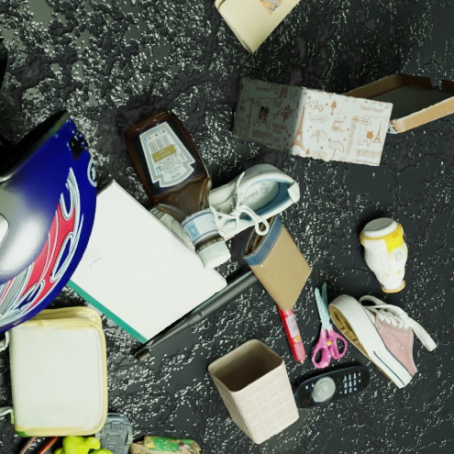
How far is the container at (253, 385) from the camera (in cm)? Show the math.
Edge pixels: (236, 348), (279, 432)
Actual size parallel to the image plane ≈ 13.7 cm
Size in pixels = √((279 − 236)² + (432 − 348)²) = 94 px
Focal length ≈ 840 px
Depth = focal length × actual size ÷ size in pixels = 840 × 13.7 ÷ 94 = 122.4 cm
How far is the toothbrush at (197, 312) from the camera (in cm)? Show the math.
Edge pixels: (136, 358), (255, 274)
Actual size parallel to the image plane ≈ 20.1 cm
Size in pixels = √((255 − 136)² + (358 − 274)²) = 146 px
Depth = focal length × actual size ÷ size in pixels = 840 × 20.1 ÷ 146 = 115.6 cm
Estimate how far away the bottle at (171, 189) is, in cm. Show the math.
Edge pixels: (147, 118), (216, 267)
Actual size parallel to the image plane ≈ 19.9 cm
Size in pixels = √((216 − 147)² + (267 − 118)²) = 164 px
Depth = focal length × actual size ÷ size in pixels = 840 × 19.9 ÷ 164 = 101.9 cm
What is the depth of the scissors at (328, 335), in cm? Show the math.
Edge pixels: (324, 282), (320, 369)
Actual size parallel to the image plane ≈ 13.1 cm
Size in pixels = √((324 − 320)² + (369 − 282)²) = 87 px
Depth = focal length × actual size ÷ size in pixels = 840 × 13.1 ÷ 87 = 126.5 cm
